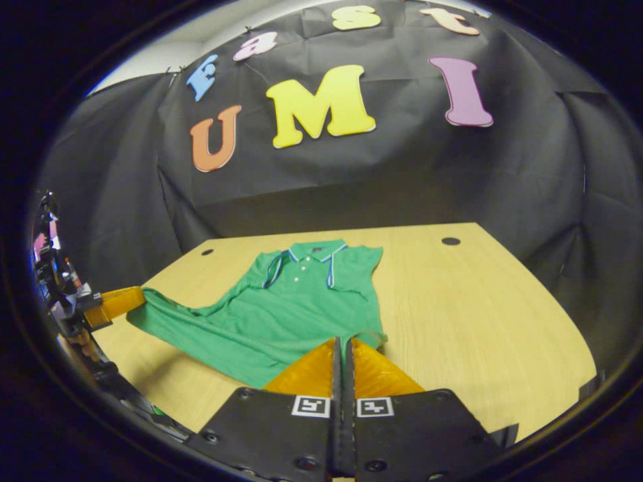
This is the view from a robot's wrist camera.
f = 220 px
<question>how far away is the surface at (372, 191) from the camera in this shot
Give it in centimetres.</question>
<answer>62.9 cm.</answer>
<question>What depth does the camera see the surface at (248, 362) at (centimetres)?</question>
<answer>25.1 cm.</answer>
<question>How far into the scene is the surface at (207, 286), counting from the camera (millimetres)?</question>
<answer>518 mm.</answer>
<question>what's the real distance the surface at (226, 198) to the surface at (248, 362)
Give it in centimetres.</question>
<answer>72.4 cm.</answer>
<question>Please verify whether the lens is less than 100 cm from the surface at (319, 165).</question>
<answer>Yep.</answer>
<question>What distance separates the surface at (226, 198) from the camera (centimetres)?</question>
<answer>79.1 cm.</answer>
